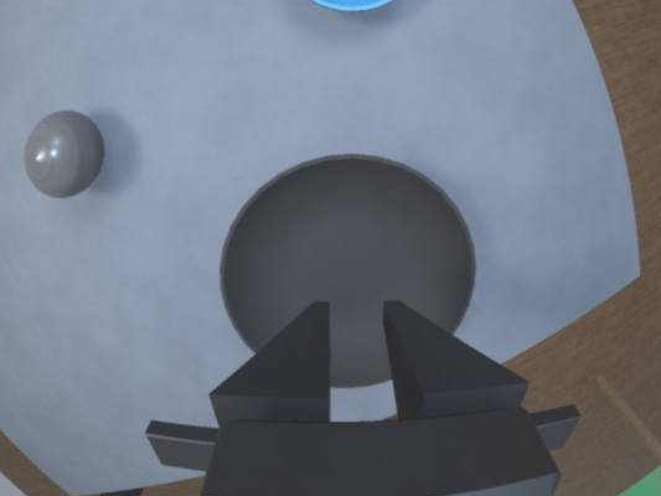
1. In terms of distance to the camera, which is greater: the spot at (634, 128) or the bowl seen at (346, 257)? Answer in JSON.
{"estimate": "spot at (634, 128)"}
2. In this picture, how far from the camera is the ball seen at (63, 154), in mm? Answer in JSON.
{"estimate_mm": 197}
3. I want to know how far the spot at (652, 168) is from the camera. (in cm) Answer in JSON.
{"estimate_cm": 118.2}
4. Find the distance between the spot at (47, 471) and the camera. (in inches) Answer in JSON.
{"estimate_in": 16.9}
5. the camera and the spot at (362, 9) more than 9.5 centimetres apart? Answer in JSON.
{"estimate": true}
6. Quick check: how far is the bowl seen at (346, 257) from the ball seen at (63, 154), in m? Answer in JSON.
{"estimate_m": 0.232}
